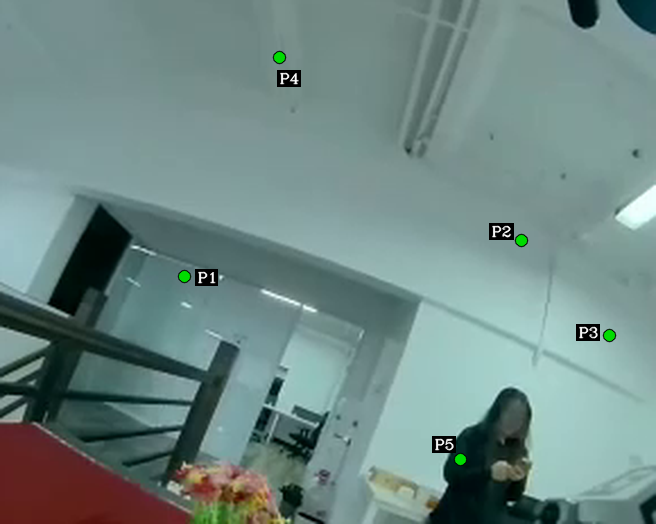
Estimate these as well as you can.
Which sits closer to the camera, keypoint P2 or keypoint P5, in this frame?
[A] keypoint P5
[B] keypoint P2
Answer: A
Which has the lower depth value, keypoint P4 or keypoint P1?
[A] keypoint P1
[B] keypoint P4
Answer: B
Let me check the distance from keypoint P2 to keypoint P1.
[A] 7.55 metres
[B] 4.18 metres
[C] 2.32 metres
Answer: B
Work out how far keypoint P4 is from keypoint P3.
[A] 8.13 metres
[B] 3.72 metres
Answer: B
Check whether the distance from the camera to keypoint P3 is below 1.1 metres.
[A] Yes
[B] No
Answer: B
